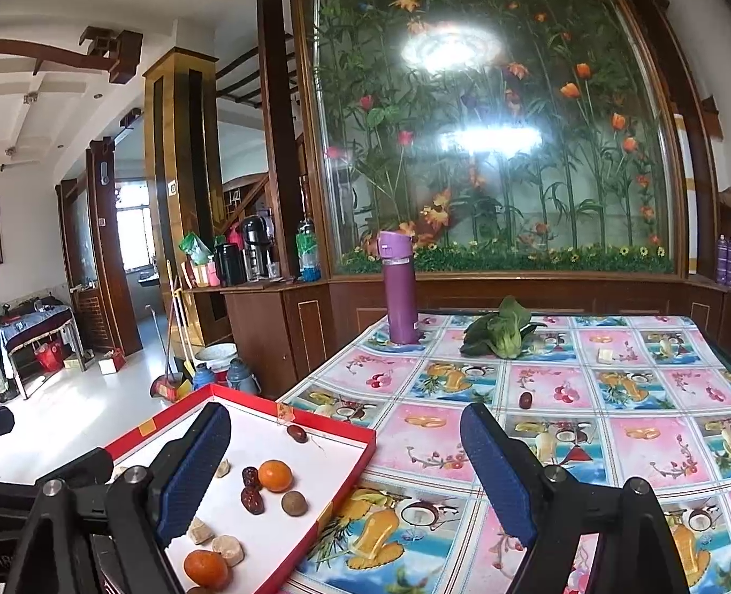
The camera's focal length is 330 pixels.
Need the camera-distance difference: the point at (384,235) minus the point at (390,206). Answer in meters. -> -0.91 metres
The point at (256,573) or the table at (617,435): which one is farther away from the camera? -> the table at (617,435)
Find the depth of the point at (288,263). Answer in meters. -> 1.72 metres
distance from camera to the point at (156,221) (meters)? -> 1.97 metres
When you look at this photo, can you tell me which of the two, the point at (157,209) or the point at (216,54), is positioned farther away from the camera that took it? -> the point at (216,54)
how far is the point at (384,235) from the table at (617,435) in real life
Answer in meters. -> 0.51 metres
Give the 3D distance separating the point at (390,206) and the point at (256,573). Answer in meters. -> 1.51 metres
